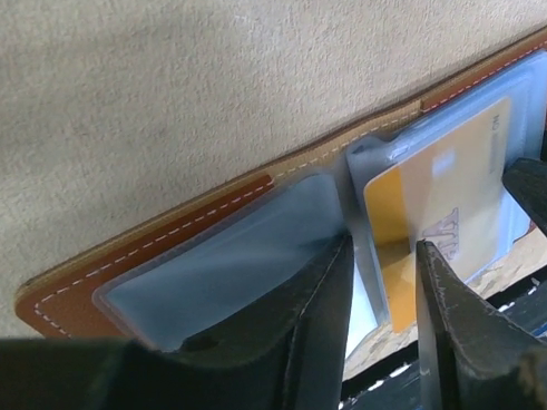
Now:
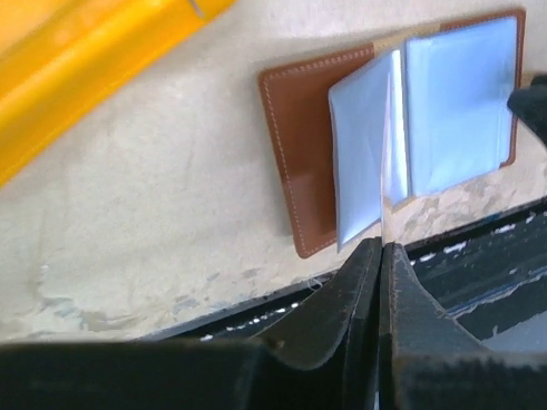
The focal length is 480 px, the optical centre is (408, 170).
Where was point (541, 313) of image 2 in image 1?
hidden
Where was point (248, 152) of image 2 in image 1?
hidden
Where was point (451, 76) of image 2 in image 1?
[459, 170]
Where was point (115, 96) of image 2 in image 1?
out of view
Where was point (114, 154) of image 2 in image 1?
out of view
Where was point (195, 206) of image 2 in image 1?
out of view
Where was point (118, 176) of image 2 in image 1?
out of view
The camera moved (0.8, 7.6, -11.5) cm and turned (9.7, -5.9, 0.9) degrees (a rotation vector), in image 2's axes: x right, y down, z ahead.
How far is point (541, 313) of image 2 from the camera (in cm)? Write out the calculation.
Match in image 1: hidden, so can't triangulate
Estimated depth ≈ 43.3 cm
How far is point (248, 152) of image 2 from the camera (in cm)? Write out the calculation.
Match in image 1: hidden, so can't triangulate
Estimated depth ≈ 23.0 cm
